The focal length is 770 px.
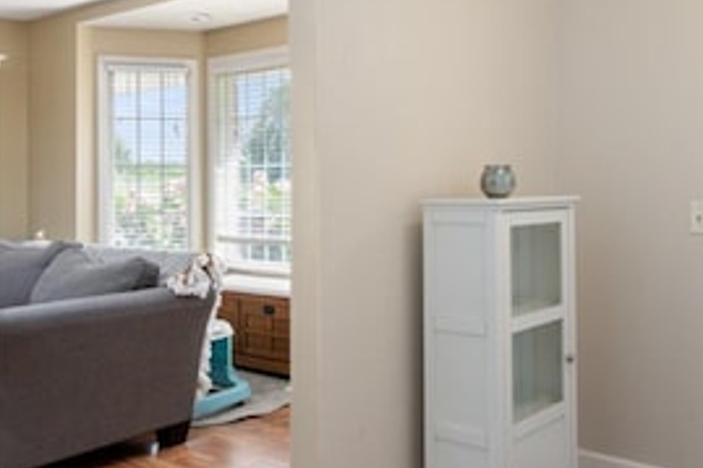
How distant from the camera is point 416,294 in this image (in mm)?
2565

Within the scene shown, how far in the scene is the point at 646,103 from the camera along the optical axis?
9.38 feet

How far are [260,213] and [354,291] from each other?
3870 mm

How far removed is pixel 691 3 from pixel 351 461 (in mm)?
2019

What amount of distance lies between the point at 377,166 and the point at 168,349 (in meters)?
1.80

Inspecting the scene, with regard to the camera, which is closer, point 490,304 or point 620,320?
point 490,304

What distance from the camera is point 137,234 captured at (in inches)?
253

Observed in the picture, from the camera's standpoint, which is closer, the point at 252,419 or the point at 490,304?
the point at 490,304

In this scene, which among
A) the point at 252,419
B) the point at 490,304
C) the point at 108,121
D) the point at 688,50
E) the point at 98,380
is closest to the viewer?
the point at 490,304

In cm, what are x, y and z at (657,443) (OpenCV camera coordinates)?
(120, 82, 292)

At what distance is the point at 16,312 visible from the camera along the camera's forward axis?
3.31 meters

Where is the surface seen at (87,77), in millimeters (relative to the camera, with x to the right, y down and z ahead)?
(-1988, -1228, 6224)

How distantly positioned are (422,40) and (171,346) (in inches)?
78.7

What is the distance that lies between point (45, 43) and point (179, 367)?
379cm

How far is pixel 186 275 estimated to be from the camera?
12.5 ft

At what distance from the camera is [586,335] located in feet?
10.2

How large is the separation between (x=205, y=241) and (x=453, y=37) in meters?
4.15

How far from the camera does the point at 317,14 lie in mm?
2189

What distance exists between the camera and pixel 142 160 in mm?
6413

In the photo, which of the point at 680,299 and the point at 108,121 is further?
the point at 108,121

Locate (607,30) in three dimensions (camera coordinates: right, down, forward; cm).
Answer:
(105, -83, 296)

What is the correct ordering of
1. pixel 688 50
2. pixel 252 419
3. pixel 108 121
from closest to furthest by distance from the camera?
pixel 688 50 < pixel 252 419 < pixel 108 121

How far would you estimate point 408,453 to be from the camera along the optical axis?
8.40 feet
